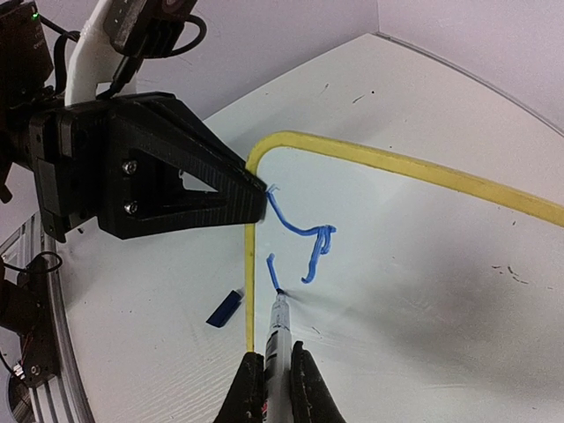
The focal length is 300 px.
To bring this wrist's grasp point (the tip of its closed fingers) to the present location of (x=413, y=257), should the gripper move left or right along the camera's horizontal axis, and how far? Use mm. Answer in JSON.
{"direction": "right", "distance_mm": 51}

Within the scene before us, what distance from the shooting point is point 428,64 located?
1.434ft

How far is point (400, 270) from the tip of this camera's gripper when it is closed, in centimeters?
5.9

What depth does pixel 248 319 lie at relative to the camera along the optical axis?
0.179 metres

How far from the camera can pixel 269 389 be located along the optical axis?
0.231 ft

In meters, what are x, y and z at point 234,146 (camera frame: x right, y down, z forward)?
(-0.057, -0.093, 0.421)

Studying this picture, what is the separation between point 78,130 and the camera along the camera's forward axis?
0.108 m

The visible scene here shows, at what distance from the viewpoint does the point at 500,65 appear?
369 millimetres

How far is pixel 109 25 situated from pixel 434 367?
0.733 ft

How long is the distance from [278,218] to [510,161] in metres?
0.351

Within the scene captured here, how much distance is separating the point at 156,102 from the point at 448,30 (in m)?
0.538

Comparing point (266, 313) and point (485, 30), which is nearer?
point (266, 313)

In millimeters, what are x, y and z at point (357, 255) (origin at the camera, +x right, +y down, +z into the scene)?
(34, 17, 121)

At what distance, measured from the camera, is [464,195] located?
8.9 cm

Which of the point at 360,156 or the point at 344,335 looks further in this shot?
the point at 344,335

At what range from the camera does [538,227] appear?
7.7 centimetres

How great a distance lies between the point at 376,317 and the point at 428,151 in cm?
28.9

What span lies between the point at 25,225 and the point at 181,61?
1.343ft

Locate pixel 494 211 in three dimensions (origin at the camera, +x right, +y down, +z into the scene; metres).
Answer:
(0.075, 0.000, 0.085)

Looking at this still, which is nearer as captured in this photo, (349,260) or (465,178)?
(465,178)

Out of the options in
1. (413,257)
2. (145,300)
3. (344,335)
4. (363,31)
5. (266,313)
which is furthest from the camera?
(363,31)

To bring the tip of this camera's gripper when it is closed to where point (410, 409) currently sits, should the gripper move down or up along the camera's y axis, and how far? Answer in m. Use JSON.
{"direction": "down", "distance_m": 0.064}

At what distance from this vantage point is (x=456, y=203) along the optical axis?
0.301ft

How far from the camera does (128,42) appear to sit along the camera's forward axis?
0.111 m

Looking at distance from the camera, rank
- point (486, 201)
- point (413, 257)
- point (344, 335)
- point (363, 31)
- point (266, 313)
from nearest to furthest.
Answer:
point (486, 201)
point (413, 257)
point (344, 335)
point (266, 313)
point (363, 31)

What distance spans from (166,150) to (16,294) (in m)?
0.355

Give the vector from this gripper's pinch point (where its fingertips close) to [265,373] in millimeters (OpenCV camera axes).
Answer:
(-5, -3, -12)
